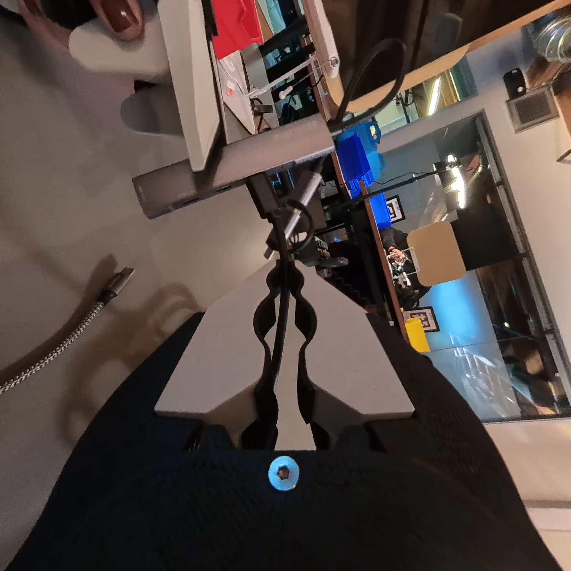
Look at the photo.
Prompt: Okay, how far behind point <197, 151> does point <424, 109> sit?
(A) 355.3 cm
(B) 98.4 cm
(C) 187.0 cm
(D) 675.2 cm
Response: (A)

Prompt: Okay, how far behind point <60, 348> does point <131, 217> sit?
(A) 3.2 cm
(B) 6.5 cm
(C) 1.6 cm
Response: (B)

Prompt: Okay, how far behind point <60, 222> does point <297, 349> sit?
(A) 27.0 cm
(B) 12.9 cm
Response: (A)

